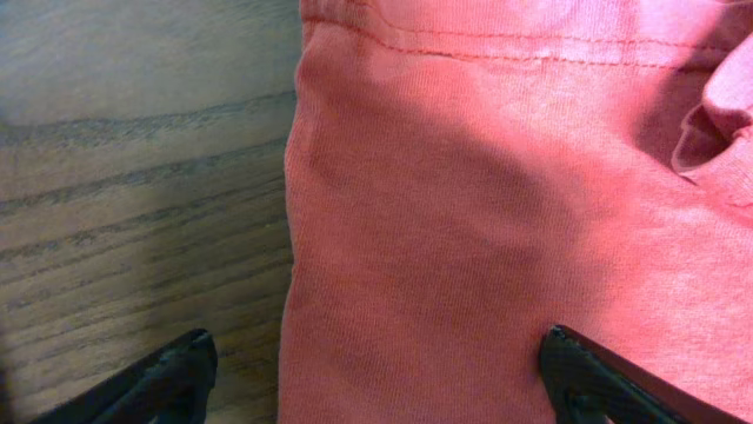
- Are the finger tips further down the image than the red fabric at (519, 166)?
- Yes.
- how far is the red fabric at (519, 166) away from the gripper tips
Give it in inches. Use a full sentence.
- The red fabric is located 2 inches from the end effector's fingertips.
